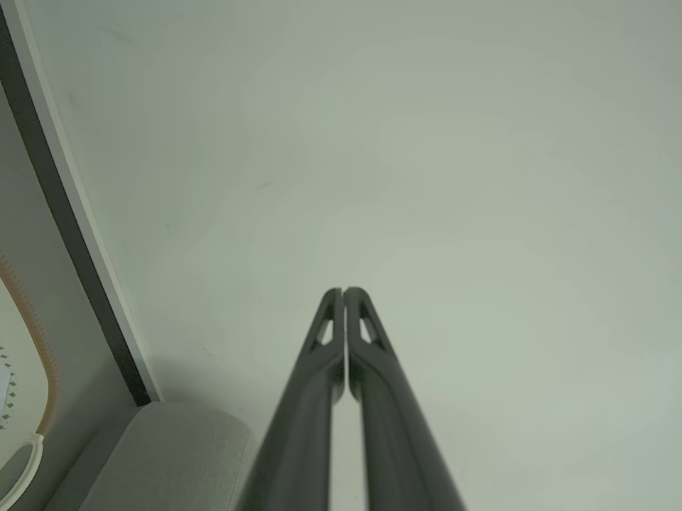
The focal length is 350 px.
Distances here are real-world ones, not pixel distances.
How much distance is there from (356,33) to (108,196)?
46.8 cm

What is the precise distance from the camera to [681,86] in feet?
1.570

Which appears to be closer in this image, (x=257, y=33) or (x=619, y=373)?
(x=257, y=33)

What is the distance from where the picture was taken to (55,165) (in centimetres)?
54.1

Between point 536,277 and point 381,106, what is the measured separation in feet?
1.362

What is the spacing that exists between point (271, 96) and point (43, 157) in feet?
1.256

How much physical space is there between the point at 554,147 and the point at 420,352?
44.8 cm

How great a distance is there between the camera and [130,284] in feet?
2.164

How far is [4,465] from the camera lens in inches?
13.77

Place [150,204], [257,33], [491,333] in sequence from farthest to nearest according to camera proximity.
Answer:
[491,333] → [150,204] → [257,33]

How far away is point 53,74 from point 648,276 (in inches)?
40.56

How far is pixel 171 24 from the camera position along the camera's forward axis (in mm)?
460

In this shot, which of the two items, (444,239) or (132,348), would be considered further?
(132,348)

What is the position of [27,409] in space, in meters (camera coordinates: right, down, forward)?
(-0.387, 0.189, 0.398)

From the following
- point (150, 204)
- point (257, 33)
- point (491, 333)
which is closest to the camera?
point (257, 33)

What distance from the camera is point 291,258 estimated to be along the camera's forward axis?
24.67 inches

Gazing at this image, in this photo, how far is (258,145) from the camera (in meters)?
0.534

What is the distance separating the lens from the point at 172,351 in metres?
0.742

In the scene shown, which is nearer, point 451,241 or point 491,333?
point 451,241

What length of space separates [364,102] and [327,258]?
0.860 ft

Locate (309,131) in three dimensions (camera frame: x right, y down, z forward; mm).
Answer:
(-46, -185, 525)

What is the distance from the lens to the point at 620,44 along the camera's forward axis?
1.513 ft

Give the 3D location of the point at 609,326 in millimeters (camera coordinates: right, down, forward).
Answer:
(536, 141, 675)
